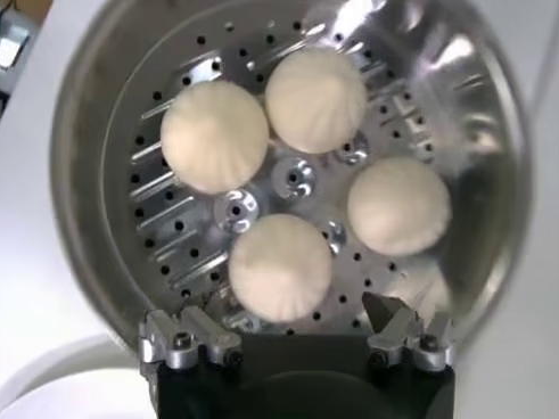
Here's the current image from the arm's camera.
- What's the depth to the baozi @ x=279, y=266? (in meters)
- That's 0.254 m.
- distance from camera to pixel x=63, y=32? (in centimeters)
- 42.0 cm from the camera.
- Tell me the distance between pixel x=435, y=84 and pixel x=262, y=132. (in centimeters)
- Around 14.8 cm.
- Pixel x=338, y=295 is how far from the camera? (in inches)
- The camera is 11.8 in from pixel x=338, y=295.
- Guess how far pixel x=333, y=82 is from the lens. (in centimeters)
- Pixel x=333, y=82 sits about 25.5 cm away.
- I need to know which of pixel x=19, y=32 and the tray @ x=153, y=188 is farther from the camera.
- Pixel x=19, y=32, I'd say.
